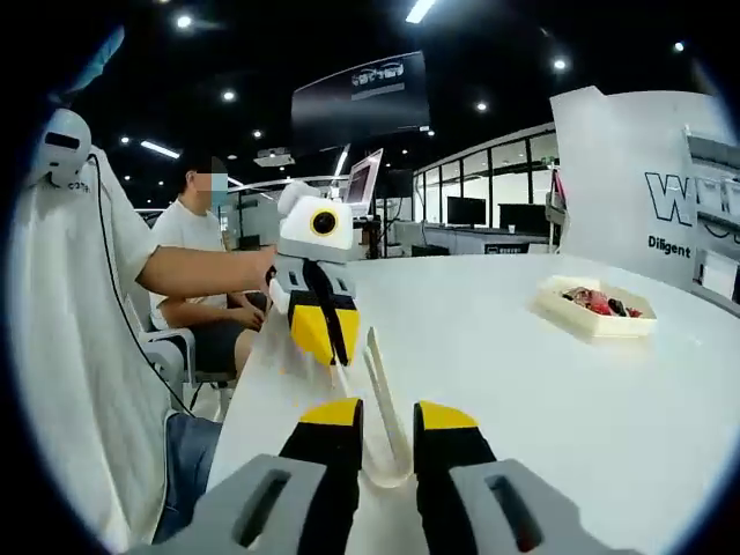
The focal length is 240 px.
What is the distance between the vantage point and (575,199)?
1840 mm

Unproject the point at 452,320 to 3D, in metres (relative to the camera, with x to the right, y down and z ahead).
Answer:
(0.083, 0.036, 0.286)

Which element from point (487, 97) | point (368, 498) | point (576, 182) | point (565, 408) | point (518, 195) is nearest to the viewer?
point (368, 498)

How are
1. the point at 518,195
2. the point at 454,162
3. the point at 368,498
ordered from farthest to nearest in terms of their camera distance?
the point at 454,162 → the point at 518,195 → the point at 368,498

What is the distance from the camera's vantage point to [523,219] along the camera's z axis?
2.734m

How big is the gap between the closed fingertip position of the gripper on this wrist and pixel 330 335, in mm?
76

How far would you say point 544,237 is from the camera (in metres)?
2.151

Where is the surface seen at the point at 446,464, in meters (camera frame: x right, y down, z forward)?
(0.020, 0.054, 0.060)

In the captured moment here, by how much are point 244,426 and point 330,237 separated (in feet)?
0.610

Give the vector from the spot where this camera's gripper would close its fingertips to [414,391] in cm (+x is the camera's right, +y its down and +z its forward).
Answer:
(1.1, 1.8, 3.9)

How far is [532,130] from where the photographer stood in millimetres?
2550

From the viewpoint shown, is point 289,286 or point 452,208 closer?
point 289,286

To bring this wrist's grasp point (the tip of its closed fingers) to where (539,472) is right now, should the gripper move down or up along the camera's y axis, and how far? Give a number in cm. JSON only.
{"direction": "down", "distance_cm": 4.2}

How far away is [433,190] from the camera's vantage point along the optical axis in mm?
5182

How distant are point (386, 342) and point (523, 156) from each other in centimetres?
407.6

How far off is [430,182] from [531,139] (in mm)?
2798

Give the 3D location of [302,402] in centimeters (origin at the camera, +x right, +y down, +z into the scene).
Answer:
(-5.8, 8.0, 15.3)

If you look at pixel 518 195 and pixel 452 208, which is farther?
pixel 518 195

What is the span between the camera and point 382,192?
2.591 meters

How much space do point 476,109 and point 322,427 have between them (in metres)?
4.115

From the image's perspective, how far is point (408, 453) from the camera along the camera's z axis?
0.359ft

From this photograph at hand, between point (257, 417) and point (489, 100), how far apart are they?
155.91 inches

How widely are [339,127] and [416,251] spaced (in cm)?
209.1

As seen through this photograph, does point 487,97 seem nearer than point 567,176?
No

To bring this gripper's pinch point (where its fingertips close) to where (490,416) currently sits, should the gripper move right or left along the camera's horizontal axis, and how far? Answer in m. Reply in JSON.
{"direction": "right", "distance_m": 0.059}

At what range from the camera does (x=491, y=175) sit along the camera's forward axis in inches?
142.50

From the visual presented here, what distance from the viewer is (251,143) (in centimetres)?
324.0
